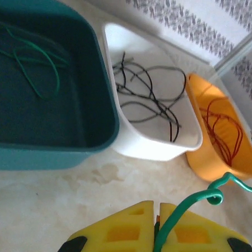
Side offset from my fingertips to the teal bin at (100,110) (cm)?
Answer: left by 7 cm
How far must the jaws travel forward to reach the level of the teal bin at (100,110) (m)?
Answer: 0.19 m
